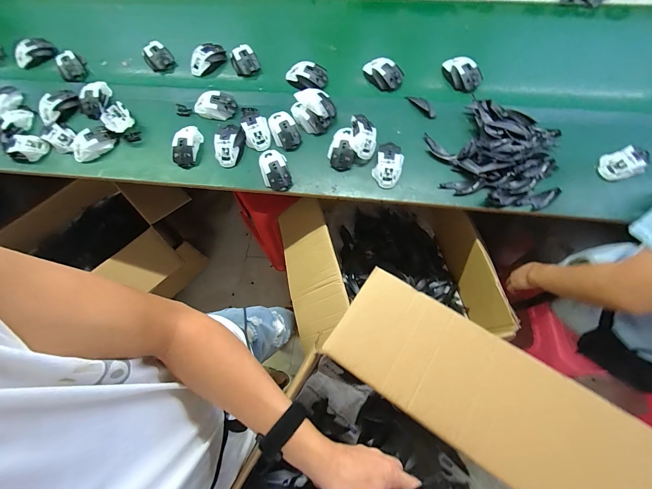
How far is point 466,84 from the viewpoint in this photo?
2.520 ft

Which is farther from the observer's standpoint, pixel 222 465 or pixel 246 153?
pixel 246 153

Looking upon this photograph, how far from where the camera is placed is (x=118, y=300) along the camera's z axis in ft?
0.850

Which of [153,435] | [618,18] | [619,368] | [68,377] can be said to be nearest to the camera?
[68,377]

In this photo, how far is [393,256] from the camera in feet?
3.146

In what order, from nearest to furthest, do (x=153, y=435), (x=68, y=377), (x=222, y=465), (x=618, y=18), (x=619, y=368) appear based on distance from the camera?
(x=68, y=377) < (x=153, y=435) < (x=222, y=465) < (x=619, y=368) < (x=618, y=18)

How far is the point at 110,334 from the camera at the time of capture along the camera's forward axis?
0.808ft

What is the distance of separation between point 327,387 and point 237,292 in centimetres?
92.6

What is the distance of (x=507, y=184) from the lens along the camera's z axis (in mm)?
675

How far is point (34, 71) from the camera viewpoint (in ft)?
2.859

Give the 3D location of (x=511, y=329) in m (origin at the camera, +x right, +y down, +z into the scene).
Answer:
(0.430, 0.197, 0.663)

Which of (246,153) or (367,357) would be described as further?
(246,153)

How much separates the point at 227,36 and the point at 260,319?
3.279 ft

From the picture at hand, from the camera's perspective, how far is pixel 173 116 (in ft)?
2.584

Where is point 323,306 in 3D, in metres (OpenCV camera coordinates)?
(-0.008, 0.160, 0.739)

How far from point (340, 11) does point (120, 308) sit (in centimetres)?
108.7

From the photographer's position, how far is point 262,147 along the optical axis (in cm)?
74.6

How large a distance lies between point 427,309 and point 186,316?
1.217 ft

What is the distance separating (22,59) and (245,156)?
2.622ft

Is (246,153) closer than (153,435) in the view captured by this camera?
No

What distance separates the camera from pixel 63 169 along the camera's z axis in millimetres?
762

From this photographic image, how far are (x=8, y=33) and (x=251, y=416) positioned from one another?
1.703m

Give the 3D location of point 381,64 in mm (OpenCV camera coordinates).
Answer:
(153, -496, 787)
